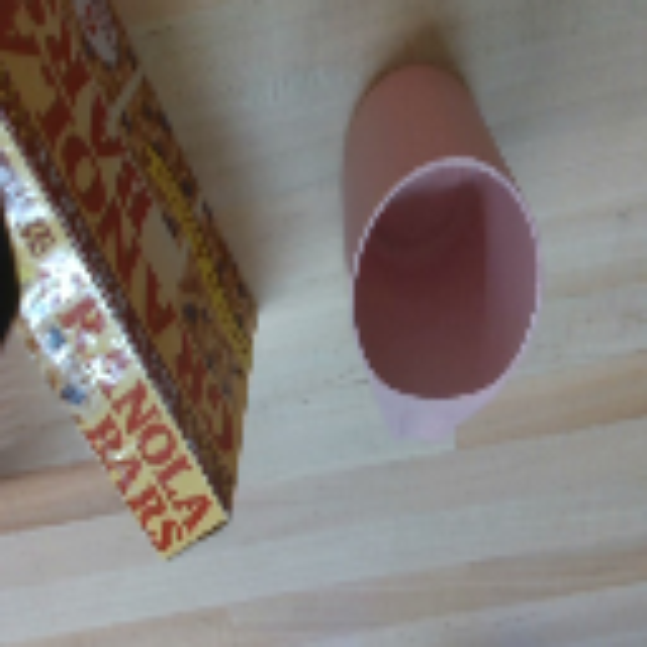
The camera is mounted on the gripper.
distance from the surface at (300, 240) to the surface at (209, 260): 5.6 cm
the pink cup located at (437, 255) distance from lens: 31.9 cm
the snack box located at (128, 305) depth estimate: 22.1 cm
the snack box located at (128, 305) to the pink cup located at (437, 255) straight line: 16.1 cm
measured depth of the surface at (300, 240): 33.3 cm
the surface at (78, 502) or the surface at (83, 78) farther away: the surface at (78, 502)
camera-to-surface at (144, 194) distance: 25.7 cm
